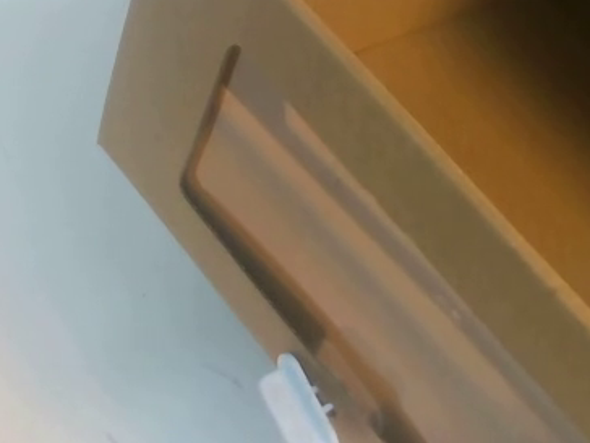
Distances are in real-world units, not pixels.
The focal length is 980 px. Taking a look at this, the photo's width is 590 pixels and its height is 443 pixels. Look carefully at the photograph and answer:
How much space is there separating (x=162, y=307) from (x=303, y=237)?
8.30 inches

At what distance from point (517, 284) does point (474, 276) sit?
0.049 ft

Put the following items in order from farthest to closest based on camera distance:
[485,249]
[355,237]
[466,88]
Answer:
[466,88] → [355,237] → [485,249]

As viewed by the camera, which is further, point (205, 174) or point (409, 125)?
point (205, 174)

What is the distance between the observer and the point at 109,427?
464 millimetres

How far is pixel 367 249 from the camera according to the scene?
0.303 meters

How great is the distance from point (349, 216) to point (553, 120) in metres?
0.215

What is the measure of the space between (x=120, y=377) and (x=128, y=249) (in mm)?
78

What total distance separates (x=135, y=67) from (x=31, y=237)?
0.192m

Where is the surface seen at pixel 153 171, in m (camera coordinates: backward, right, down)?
(-0.363, -0.052, -0.019)

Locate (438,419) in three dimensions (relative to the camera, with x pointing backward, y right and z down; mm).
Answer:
(-310, 46, 63)

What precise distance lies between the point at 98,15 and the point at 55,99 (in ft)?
0.263

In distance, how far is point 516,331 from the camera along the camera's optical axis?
25.5 centimetres

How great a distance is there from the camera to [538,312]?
246 millimetres

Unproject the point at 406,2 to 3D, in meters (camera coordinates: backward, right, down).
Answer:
(-0.450, 0.051, -0.102)

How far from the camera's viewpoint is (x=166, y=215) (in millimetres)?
368

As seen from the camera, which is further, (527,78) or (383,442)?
(527,78)

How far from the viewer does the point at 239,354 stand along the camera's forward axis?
51.8cm

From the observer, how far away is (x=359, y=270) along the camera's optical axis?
0.310 metres

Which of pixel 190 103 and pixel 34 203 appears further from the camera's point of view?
pixel 34 203

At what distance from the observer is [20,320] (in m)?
0.481

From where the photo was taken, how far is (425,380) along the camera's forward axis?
30.8 centimetres

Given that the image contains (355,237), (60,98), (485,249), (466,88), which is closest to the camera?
(485,249)
